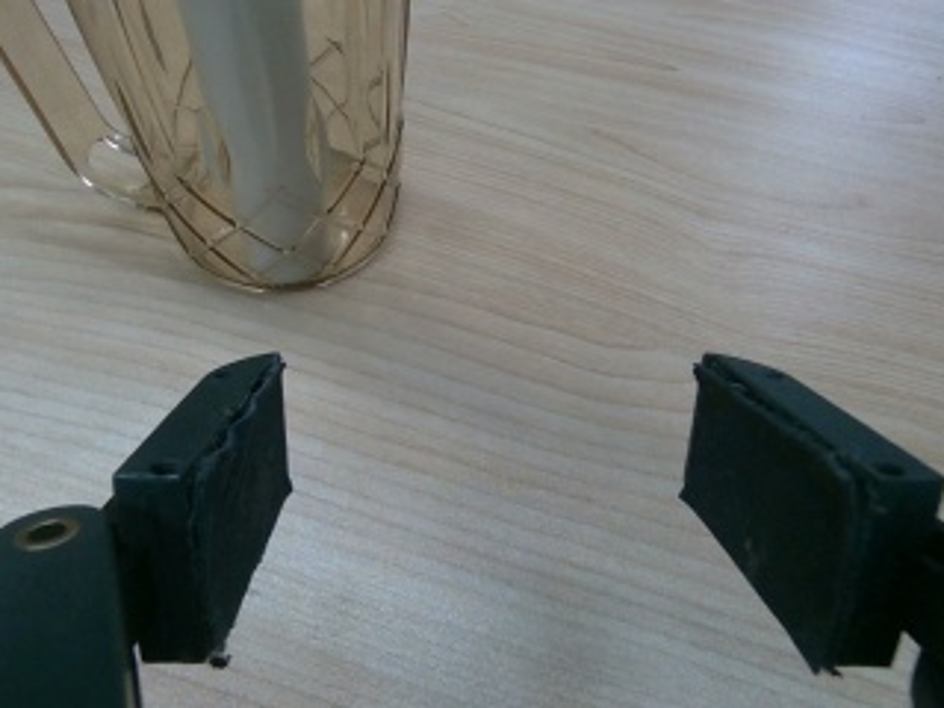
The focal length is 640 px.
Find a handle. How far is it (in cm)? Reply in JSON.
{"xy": [10, 42], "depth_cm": 16.0}
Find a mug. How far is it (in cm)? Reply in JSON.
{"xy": [252, 84], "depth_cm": 13.9}
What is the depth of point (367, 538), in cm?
14.5
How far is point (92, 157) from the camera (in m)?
0.19
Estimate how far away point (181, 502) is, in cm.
6.5
